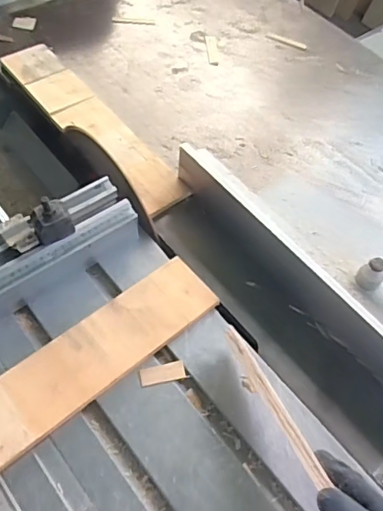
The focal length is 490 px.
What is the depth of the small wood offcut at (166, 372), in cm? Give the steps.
Edge pixels: (139, 378), (185, 369)
Actual size ≈ 5.7 cm
Size in the image = √((185 - 139)² + (378 - 369)²) = 47 px
Distance from the camera = focal length × actual size / size in the image = 490 × 5.7 / 47 = 59.4 cm
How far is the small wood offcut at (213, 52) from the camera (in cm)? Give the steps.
Edge pixels: (210, 36), (214, 65)
Actual size ≈ 6.0 cm
Size in the image = √((214 - 210)² + (65 - 36)²) = 29 px
Distance from the camera = focal length × actual size / size in the image = 490 × 6.0 / 29 = 101.4 cm
